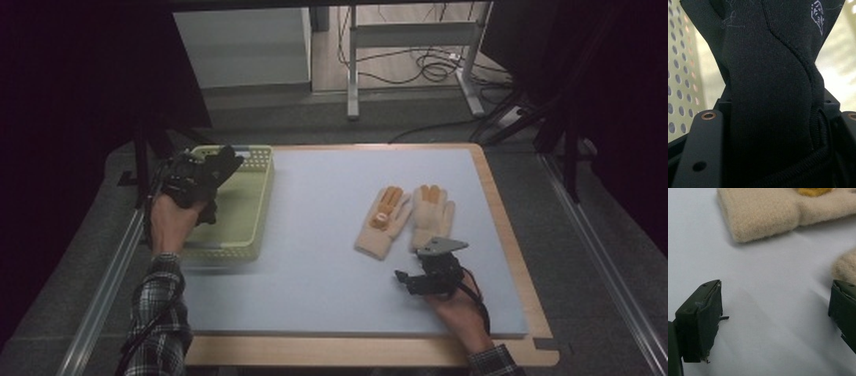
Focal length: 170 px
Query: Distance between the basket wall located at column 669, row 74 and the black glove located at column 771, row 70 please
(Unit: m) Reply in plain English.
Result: Around 0.107 meters, point to point.
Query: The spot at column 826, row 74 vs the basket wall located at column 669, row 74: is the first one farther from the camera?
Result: Yep.
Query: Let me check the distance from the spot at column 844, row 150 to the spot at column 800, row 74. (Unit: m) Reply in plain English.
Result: Around 0.036 meters.
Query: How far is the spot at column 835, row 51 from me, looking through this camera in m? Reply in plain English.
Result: The camera is 0.198 meters from the spot at column 835, row 51.
